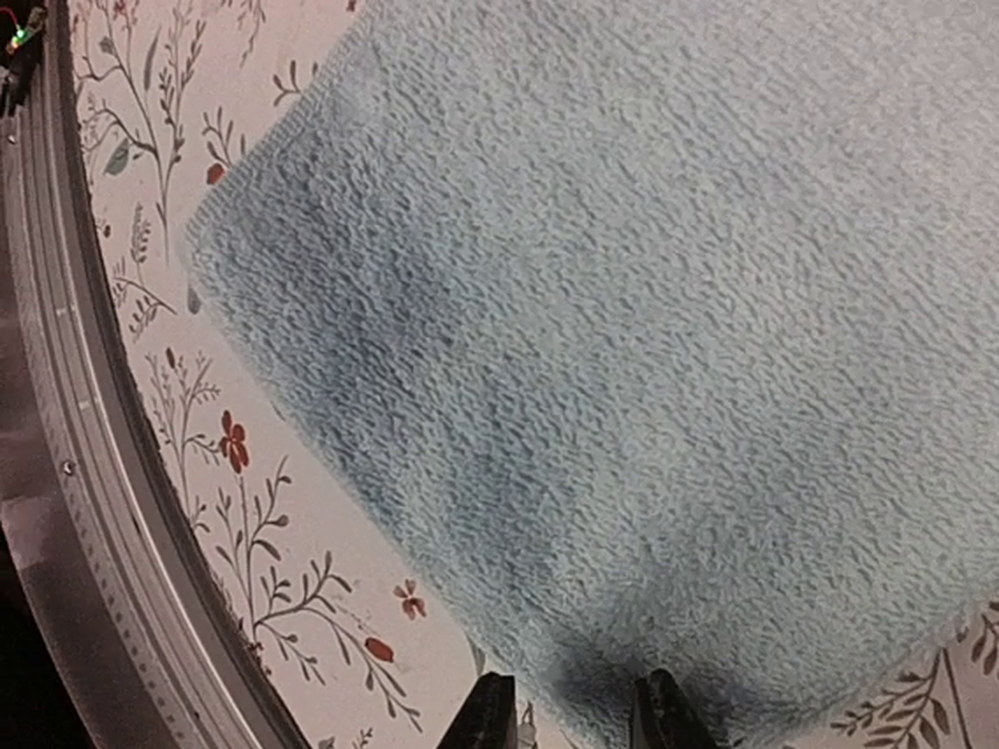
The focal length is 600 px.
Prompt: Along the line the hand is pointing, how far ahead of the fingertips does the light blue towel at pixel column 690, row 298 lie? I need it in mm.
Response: 22 millimeters.

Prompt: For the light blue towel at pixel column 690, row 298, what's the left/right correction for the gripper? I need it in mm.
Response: Right 17 millimeters.

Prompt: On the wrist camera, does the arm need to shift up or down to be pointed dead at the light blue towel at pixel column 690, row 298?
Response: Up.

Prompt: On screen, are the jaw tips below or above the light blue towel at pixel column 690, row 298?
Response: Below.

